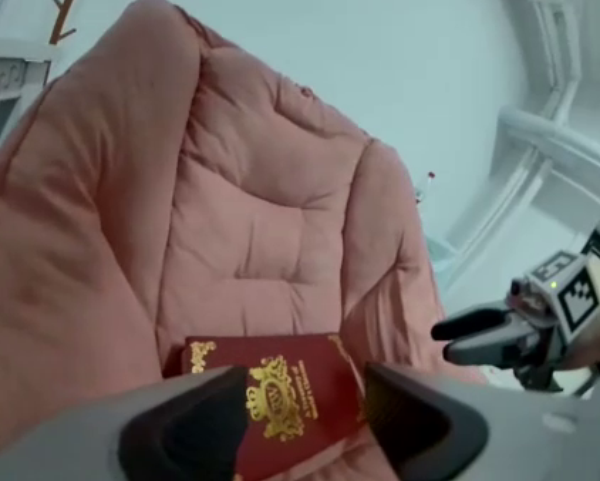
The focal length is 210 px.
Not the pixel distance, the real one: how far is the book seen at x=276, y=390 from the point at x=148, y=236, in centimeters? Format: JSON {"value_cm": 23}
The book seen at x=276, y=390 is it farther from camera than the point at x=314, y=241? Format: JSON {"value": false}
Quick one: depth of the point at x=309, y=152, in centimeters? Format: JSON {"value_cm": 35}
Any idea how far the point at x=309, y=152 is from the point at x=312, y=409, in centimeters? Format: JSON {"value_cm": 39}
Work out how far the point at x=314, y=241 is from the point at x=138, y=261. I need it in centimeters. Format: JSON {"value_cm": 29}
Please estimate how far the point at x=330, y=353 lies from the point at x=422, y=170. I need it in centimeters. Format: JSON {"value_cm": 146}
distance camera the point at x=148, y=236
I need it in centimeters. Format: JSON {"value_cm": 20}
